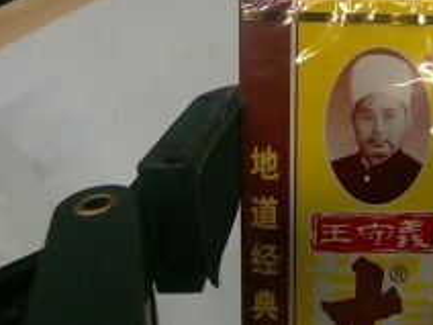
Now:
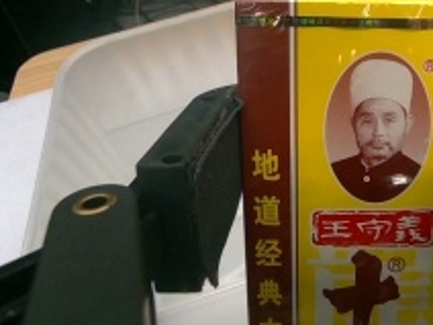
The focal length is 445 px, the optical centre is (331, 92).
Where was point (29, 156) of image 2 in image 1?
out of view
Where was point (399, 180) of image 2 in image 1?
moved
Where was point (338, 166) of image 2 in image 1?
moved
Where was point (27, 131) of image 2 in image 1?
out of view
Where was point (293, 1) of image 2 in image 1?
moved
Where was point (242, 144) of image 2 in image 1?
on the gripper
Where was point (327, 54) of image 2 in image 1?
moved
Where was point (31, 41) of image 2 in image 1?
out of view
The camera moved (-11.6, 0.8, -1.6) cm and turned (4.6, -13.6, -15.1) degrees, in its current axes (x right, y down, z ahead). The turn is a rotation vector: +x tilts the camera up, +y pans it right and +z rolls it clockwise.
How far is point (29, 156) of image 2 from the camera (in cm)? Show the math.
Same point in image 1: out of view, so can't triangulate
Depth: about 31.6 cm
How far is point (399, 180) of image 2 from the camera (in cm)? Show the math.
Same point in image 1: it moved, so can't triangulate
Depth: about 9.3 cm
